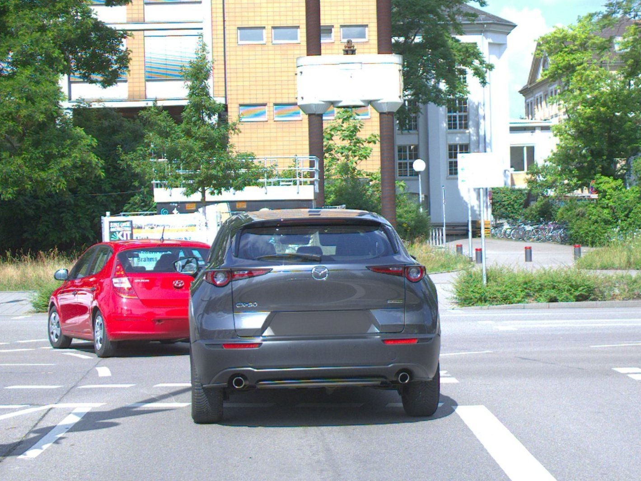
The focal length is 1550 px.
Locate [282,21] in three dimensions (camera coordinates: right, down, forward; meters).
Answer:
(-1.81, -10.27, 73.22)

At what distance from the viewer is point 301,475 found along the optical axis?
9197 mm

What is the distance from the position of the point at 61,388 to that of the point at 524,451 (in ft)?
19.5

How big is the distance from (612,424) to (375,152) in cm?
4978

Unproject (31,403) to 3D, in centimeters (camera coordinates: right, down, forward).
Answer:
(-242, 136, 1301)

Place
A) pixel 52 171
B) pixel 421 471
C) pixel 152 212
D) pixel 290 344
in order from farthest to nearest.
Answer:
pixel 152 212 > pixel 52 171 > pixel 290 344 > pixel 421 471

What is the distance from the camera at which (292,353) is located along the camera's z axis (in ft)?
33.3

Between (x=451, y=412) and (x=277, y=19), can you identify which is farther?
(x=277, y=19)

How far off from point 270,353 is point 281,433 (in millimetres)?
706

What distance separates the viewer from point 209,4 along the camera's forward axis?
241 feet

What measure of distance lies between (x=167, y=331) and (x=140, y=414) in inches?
259

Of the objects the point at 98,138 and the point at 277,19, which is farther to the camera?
the point at 277,19

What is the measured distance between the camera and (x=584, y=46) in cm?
7215

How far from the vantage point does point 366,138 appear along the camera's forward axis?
62028 millimetres

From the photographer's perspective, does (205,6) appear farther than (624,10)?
Yes

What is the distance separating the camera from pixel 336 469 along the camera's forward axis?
31.1ft

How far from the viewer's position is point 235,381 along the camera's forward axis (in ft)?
33.7

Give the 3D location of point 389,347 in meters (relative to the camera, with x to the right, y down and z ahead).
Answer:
(0.46, 0.71, 10.26)

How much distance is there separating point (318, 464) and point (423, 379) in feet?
4.84

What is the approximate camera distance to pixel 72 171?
4715 cm

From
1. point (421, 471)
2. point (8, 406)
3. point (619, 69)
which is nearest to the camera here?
point (421, 471)

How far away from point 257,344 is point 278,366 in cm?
20

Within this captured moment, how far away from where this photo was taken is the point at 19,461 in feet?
31.4
